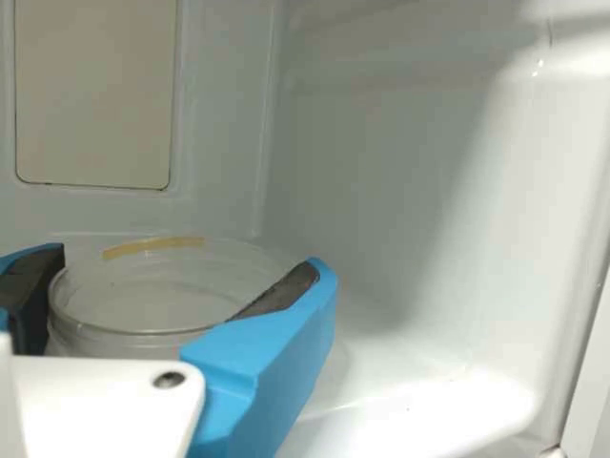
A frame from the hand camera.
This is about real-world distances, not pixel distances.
How far is it from the spot at 559,298 over to the spot at 482,317? A rough figure will do. Reply in plain English. -> About 35 mm.
How far is it from the spot at 423,205 over to the spot at 606,290? A rough figure will do. Reply in plain English. -> About 88 mm.
How far is it from the spot at 203,207 over to the spot at 603,219? A rough figure will do. Reply in plain English. -> About 288 mm.
